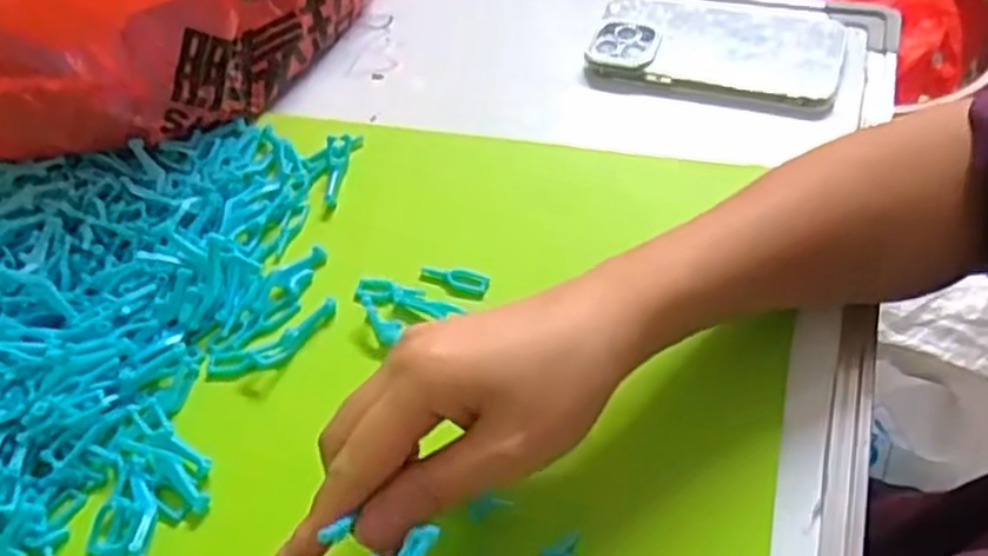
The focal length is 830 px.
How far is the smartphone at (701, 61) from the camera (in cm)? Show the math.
Edge pixels: (596, 28), (844, 64)
Real size across the line of sight ≈ 17.0 cm
Size in the image = √((844 - 596)² + (64 - 28)²) = 251 px
Depth = focal length · real size / size in the image = 830 · 17.0 / 251 = 56.2 cm
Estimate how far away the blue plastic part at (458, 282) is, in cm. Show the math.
Edge pixels: (419, 273), (488, 291)
Real size across the line of sight ≈ 3.8 cm
Size in the image = √((488 - 419)² + (291 - 273)²) = 71 px
Depth = focal length · real size / size in the image = 830 · 3.8 / 71 = 44.4 cm
